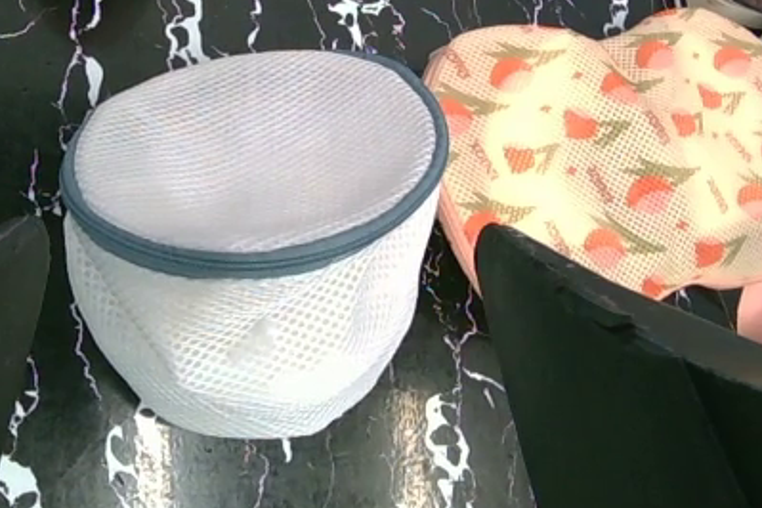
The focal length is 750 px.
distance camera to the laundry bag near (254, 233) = 26.1 centimeters
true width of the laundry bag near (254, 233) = 14.7 centimeters
